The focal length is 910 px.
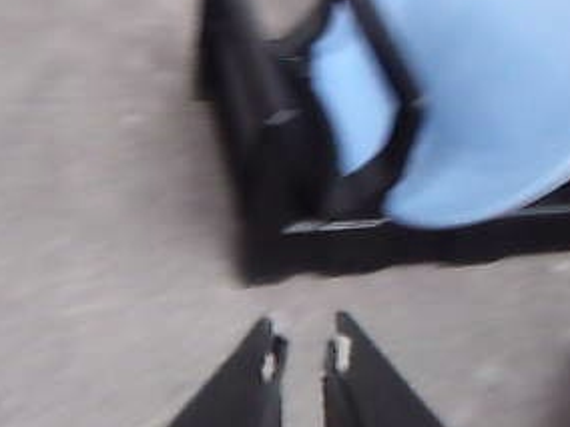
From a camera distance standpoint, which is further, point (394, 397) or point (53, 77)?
point (53, 77)

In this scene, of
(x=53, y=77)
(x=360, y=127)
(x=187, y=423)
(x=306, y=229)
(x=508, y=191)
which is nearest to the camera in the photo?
(x=187, y=423)

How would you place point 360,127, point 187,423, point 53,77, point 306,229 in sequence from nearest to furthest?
point 187,423 < point 306,229 < point 360,127 < point 53,77

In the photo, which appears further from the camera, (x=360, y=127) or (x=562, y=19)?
(x=360, y=127)

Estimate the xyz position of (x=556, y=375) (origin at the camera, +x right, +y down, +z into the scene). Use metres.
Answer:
(0.095, 0.057, 0.325)

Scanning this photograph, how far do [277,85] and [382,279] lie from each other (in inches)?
3.69

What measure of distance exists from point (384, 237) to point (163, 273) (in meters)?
0.081

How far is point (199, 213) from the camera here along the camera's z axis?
355 millimetres

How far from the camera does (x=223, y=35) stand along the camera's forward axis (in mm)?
356

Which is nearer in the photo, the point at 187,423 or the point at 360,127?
the point at 187,423

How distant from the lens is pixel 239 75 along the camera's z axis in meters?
0.335

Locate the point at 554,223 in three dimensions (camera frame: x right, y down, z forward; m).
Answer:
(0.105, 0.004, 0.354)

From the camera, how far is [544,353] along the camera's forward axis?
1.086ft

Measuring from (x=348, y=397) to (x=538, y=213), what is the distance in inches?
10.35

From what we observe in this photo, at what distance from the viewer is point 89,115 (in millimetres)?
386

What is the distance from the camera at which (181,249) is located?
34.1 cm

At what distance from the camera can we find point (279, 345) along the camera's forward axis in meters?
0.122

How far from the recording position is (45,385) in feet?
0.964

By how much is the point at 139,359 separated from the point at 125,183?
84 mm

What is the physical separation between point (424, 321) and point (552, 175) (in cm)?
8.6

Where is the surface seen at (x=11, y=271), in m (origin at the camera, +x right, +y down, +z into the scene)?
(-0.095, 0.020, 0.323)

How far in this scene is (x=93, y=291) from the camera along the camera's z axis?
1.056 feet

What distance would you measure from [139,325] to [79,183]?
7.3 centimetres
